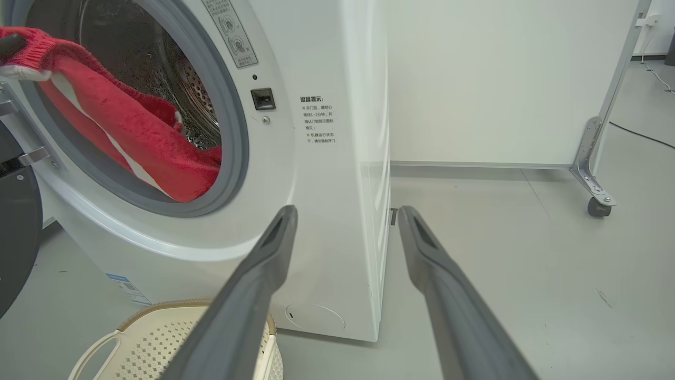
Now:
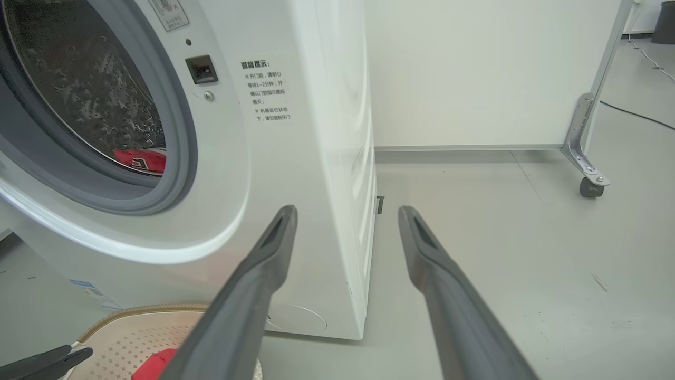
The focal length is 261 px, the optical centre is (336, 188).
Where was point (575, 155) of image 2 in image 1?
[584, 175]
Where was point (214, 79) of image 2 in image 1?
[272, 107]
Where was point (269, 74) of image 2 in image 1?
[322, 107]
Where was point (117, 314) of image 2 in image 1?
[154, 306]
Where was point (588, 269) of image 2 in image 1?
[594, 286]
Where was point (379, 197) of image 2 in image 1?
[393, 209]
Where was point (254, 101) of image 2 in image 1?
[307, 127]
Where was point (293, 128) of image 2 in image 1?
[337, 149]
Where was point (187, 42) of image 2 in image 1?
[254, 77]
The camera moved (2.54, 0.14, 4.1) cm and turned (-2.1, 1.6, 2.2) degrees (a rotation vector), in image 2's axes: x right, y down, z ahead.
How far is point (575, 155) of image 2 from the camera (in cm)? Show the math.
Match in image 1: (584, 175)
Lens distortion: too large to triangulate
Estimated depth ≈ 69.7 cm
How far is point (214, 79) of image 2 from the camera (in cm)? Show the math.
Match in image 1: (272, 107)
Lens distortion: small
Without the rotation = (272, 107) rotated by (2.1, -1.6, -2.2) degrees = (260, 98)
Shift in x = 260 - 214 = 46 px
Pixels from centre = 260 - 336 = -76 px
Depth = (focal length × move right - pixels from centre × move ahead) / shift = (261 × 2.54 - (-76) × 4.1) / 46 = (662.94 - (-311.6)) / 46 = 974.54 / 46 = 21.2 cm
